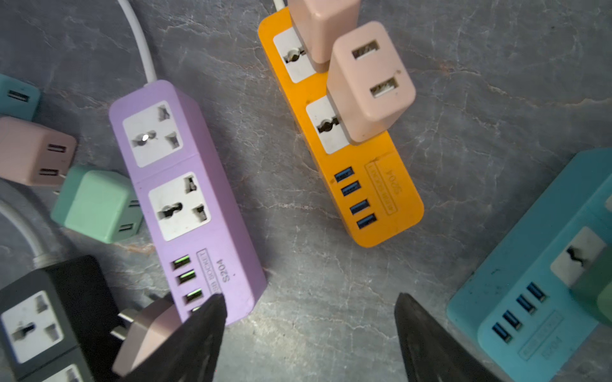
How far into the scene is pixel (90, 122), counting from the camera? Give it in millimetres. Roughly is fine. Spell it out.
Answer: one hundred eighty millimetres
how far away is pixel (500, 117) from the camera in this shot
Give it in millimetres. Roughly is fine. Spell it out.
Answer: one hundred sixty-seven millimetres
From the camera, how far is pixel (564, 266)? Give it in millimetres. Roughly is fine. Spell it out.
Answer: one hundred thirty millimetres
